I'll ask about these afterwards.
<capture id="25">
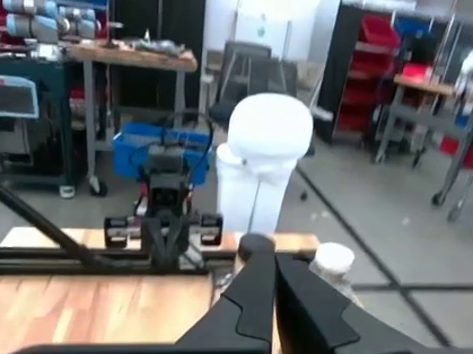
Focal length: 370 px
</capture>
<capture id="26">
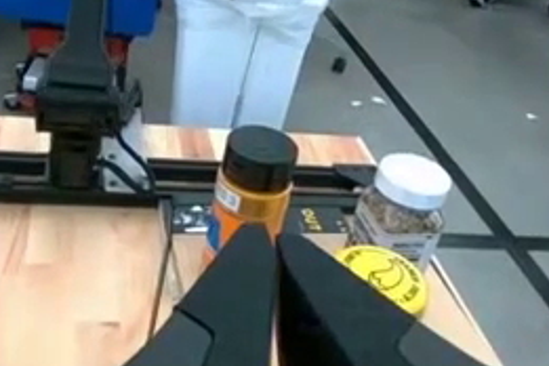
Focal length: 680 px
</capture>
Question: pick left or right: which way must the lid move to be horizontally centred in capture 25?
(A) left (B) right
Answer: A

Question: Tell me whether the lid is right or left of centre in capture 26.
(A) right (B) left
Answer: A

